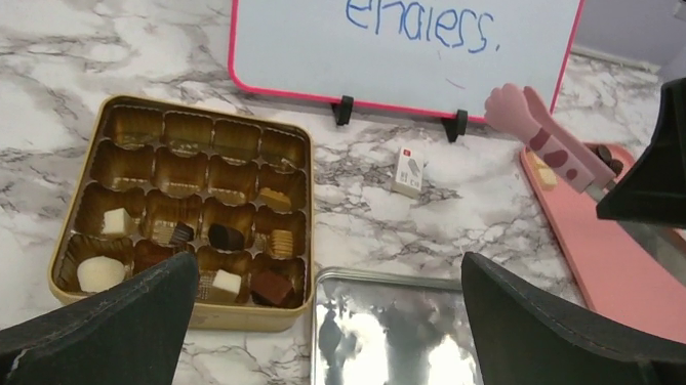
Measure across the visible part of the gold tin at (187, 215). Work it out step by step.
Physical span ≈ 18.1 cm
Edge pixels: (73, 195), (312, 238)
Apparent span = √((312 − 73)² + (238 − 195)²) = 243 px
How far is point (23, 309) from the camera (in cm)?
32.1
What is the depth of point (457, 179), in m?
0.537
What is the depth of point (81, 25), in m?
0.467
